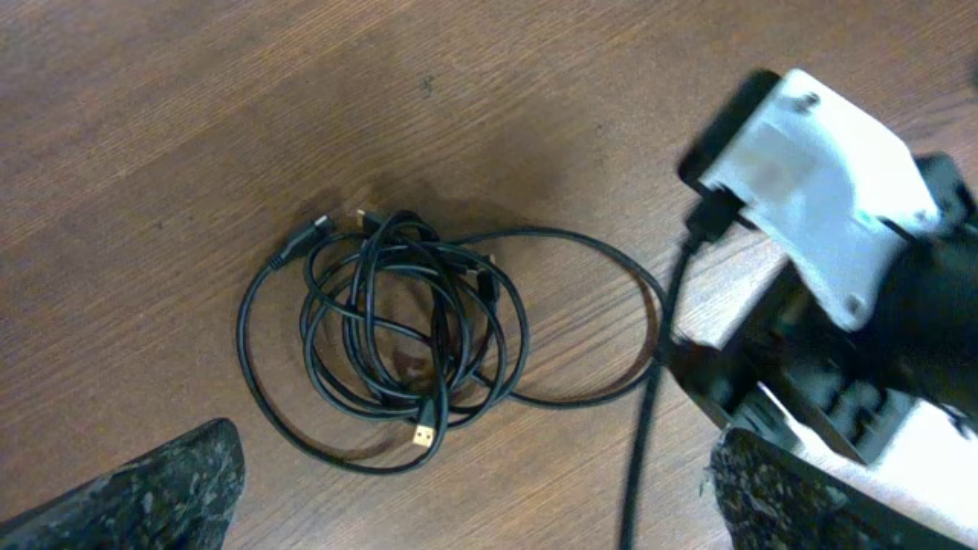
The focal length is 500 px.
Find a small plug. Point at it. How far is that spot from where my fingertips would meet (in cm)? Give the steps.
Where the fingertips would meet: pixel (485, 451), depth: about 9.5 cm
Small plug: pixel (314, 231), depth: about 33.7 cm
Ahead = object depth - fingertip depth = 33.7 - 9.5 = 24.2 cm
Right of the fingertips: about -11.9 cm
Down from the fingertips: about -6.4 cm
Straight-line distance = sqrt(ahead^2 + right^2 + down^2) = sqrt(24.2^2 + (-11.9)^2 + (-6.4)^2) = 27.7 cm
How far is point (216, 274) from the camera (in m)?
0.339
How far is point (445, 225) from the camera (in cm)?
34.8
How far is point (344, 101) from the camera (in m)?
0.341
